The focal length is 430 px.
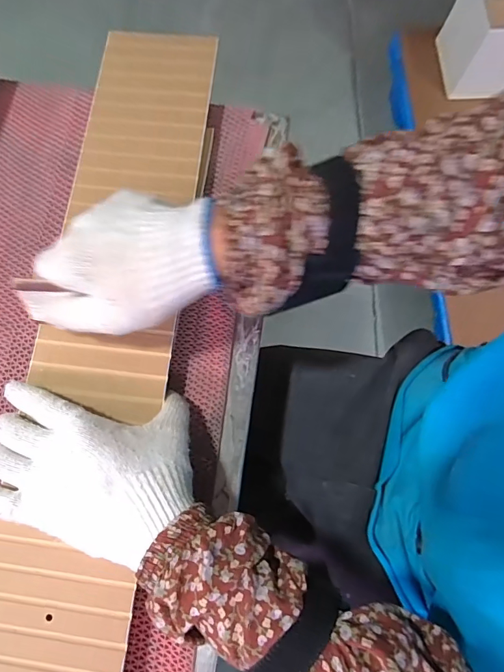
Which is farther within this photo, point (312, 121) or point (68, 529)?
point (312, 121)

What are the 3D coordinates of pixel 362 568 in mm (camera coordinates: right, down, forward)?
(98, 211, 379)

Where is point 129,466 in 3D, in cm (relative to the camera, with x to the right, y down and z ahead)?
(-8.1, 8.6, 26.1)

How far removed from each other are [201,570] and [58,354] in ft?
0.689

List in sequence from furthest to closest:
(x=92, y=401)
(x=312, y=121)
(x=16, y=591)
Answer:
(x=312, y=121) → (x=92, y=401) → (x=16, y=591)

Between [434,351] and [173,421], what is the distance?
33.1cm

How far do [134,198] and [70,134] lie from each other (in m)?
0.222

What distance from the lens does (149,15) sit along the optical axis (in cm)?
163.9

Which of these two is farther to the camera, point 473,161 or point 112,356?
point 112,356

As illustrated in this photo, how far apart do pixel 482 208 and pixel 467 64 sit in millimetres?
1245

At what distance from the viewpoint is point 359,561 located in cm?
38.3

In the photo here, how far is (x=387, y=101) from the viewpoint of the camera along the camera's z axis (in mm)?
1551

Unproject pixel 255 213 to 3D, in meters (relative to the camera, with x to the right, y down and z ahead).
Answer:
(-0.003, -0.067, 0.287)

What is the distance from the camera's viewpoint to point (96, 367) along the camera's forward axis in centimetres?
33.5

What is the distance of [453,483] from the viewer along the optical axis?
0.345m

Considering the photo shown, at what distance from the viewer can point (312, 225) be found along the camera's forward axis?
292 mm

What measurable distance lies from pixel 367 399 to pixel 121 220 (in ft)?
0.983

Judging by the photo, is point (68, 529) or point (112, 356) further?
point (112, 356)

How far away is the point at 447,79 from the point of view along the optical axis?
1.397m

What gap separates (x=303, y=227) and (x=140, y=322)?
0.384 ft

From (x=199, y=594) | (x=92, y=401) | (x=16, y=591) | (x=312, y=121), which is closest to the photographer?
(x=199, y=594)

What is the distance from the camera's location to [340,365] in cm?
51.7

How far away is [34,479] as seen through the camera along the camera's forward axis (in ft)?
0.856
